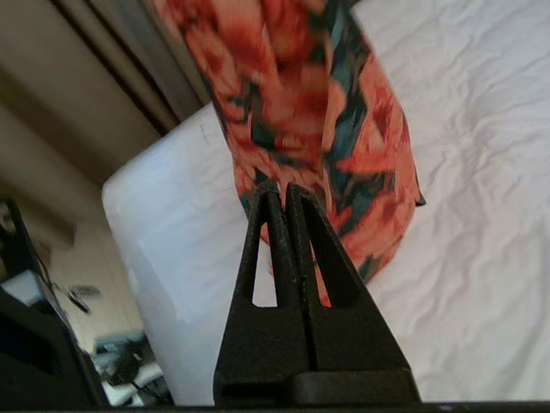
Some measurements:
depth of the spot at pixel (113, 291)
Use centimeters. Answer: 161.3 cm
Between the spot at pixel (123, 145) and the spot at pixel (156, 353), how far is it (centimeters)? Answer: 99.3 cm
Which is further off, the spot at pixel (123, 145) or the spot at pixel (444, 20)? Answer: The spot at pixel (123, 145)
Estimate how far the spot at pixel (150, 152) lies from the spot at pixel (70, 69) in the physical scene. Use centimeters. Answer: 49.1 cm
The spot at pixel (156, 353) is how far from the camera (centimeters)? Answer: 75.2 cm
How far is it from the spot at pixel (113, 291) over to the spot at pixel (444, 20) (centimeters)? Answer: 157.7 cm
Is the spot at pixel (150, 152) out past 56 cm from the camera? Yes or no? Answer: Yes
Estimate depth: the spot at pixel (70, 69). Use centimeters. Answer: 116.3 cm
